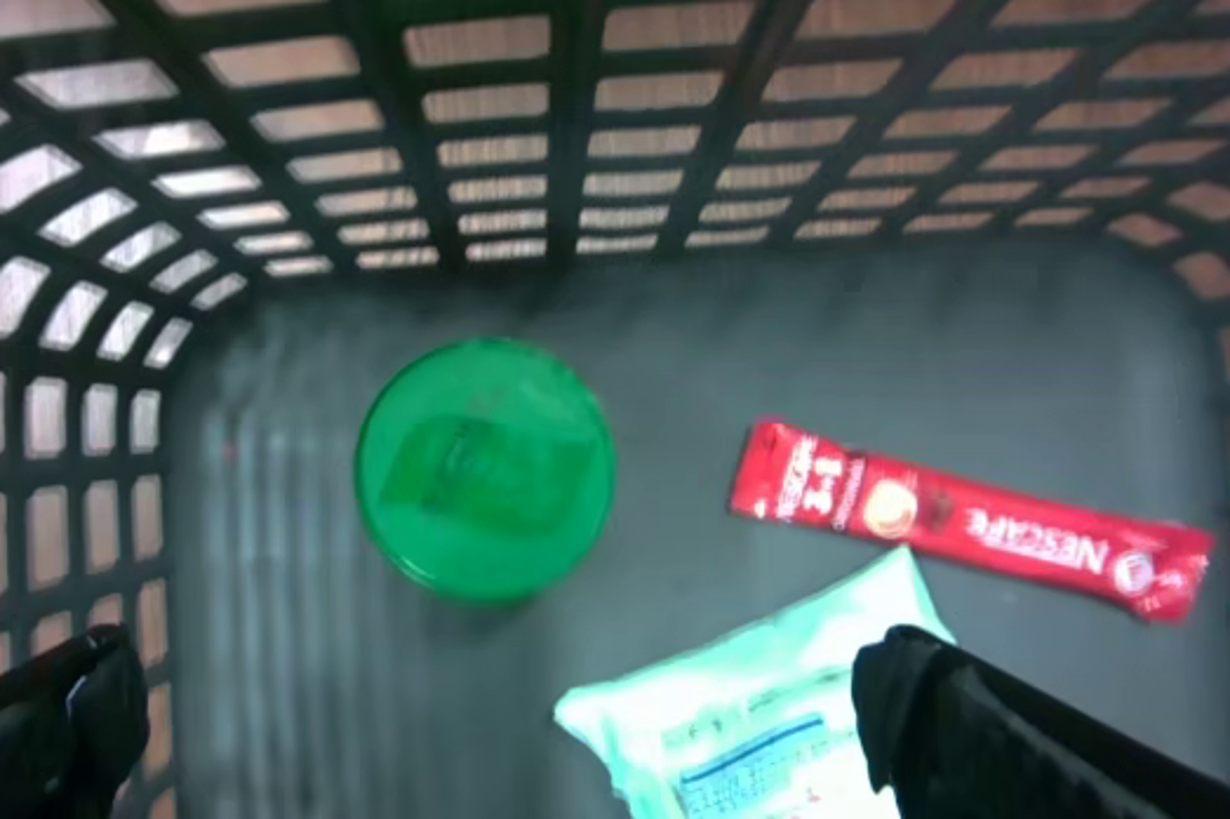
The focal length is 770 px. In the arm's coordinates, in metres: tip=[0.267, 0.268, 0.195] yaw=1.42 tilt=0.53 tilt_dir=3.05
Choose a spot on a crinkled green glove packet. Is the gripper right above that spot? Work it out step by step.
Crinkled green glove packet: pixel (716, 733)
Spot straight below the gripper: (521, 563)
Gap right in the image ≈ 0.061 m
Gap up in the image ≈ -0.061 m
Image right, in the arm's axes = (cos(yaw), sin(yaw)) = (cos(1.42), sin(1.42)) = (0.150, 0.989)
Image up, in the arm's axes = (-sin(yaw), cos(yaw)) = (-0.989, 0.150)
Move = gap right × image right + gap up × image up = 0.061 × (0.150, 0.989) + (-0.061) × (-0.989, 0.150) = (0.069, 0.051) m
New position = tip + move = (0.267, 0.268) + (0.069, 0.051) = (0.336, 0.319) m
Length of the move = √(0.069² + 0.051²) = 0.086 m
Lined up (within 0.02 m)? 0.086 ≥ 0.02, so no
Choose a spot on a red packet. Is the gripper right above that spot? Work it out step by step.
Red packet: pixel (821, 485)
Spot straight below the gripper: (521, 563)
Gap right in the image ≈ 0.100 m
Gap up in the image ≈ 0.016 m
Image right, in the arm's axes = (cos(yaw), sin(yaw)) = (cos(1.42), sin(1.42)) = (0.150, 0.989)
Image up, in the arm's axes = (-sin(yaw), cos(yaw)) = (-0.989, 0.150)
Move = gap right × image right + gap up × image up = 0.100 × (0.150, 0.989) + 0.016 × (-0.989, 0.150) = (-0.001, 0.101) m
New position = tip + move = (0.267, 0.268) + (-0.001, 0.101) = (0.266, 0.369) m
Length of the move = √((-0.001)² + 0.101²) = 0.101 m
Lined up (within 0.02 m)? 0.101 ≥ 0.02, so no
